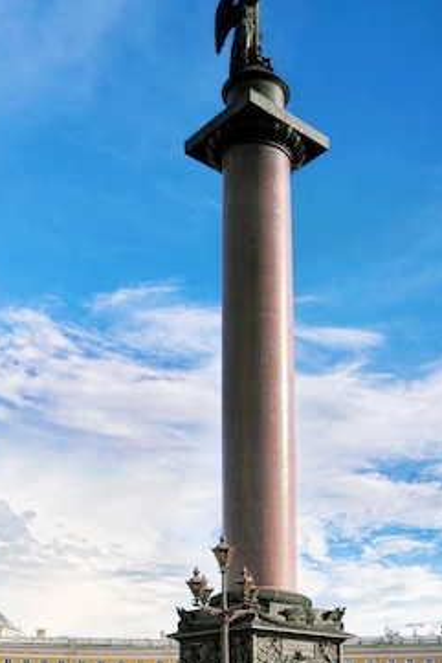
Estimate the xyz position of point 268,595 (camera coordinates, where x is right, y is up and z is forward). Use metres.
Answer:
(1.57, -8.57, 37.86)

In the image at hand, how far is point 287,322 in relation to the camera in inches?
1634

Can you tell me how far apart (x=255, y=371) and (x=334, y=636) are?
9.35 m

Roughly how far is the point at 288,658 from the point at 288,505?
16.4ft

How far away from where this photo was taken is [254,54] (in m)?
45.9

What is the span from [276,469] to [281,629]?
5.29 meters

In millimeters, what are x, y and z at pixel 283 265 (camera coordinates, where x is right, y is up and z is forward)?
(2297, 2431, 41903)

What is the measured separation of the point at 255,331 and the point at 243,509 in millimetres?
6225

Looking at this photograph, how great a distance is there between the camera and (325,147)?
4674 cm

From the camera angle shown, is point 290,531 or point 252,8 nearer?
point 290,531

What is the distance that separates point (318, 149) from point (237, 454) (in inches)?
555

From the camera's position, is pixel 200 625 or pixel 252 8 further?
pixel 252 8

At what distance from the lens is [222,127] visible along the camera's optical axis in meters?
43.7

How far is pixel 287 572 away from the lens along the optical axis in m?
39.1

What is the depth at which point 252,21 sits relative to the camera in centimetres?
4675

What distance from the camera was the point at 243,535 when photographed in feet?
128

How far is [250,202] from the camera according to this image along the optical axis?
139 feet

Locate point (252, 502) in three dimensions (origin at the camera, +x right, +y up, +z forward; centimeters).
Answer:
(107, -573, 3900)

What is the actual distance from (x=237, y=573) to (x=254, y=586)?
444 centimetres

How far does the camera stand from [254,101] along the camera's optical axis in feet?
140
